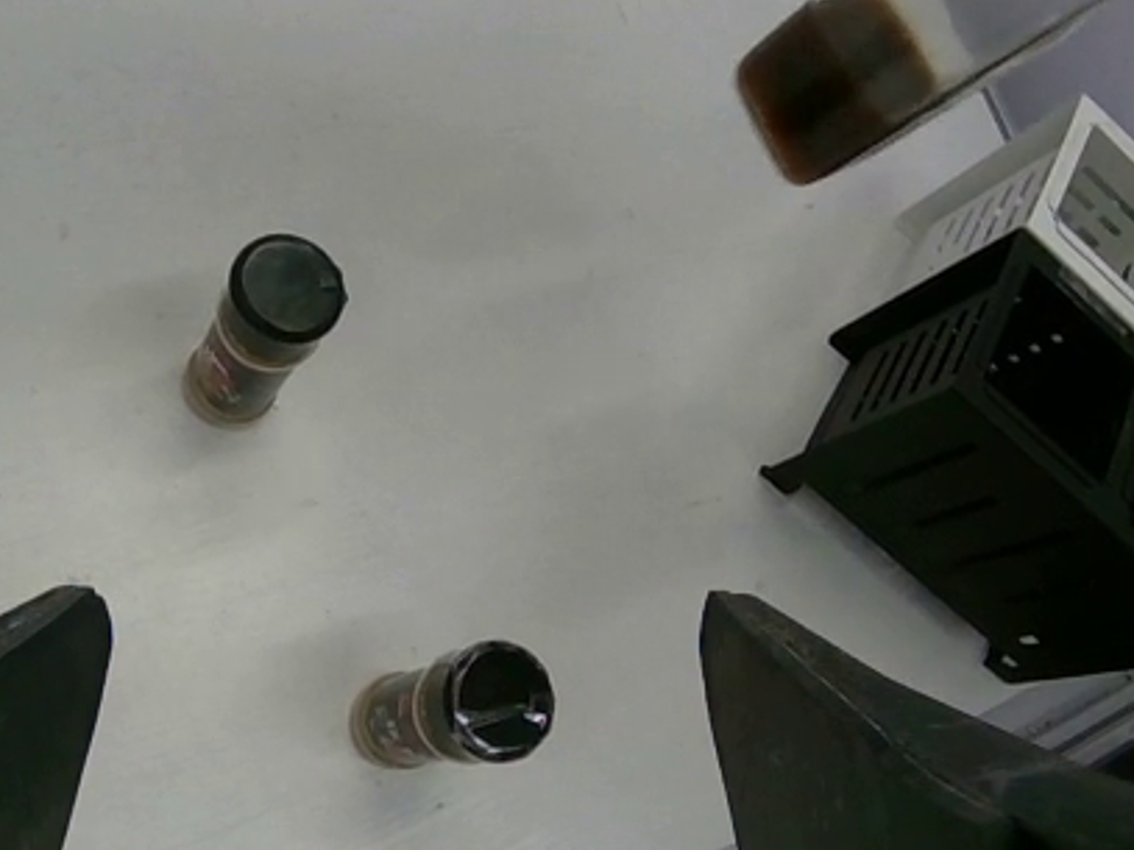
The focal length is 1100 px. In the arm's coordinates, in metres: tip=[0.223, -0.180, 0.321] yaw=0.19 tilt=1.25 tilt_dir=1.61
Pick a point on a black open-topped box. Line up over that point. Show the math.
Black open-topped box: at (1007, 438)
Where the gripper would land: (108, 775)
Gap right in the image ~ 0.337 m
Gap up in the image ~ 0.139 m
Image right, in the arm's axes = (cos(yaw), sin(yaw)) = (cos(0.19), sin(0.19)) = (0.982, 0.189)
Image up, in the arm's axes = (-sin(yaw), cos(yaw)) = (-0.189, 0.982)
Move = gap right * image right + gap up * image up = 0.337 * (0.982, 0.189) + 0.139 * (-0.189, 0.982) = (0.305, 0.200) m
Goal = tip + move = (0.223, -0.180) + (0.305, 0.200) = (0.528, 0.020) m
Length of the move = sqrt(0.305**2 + 0.200**2) = 0.365 m
Already lined up (within 0.02 m)? 0.365 >= 0.02, so no
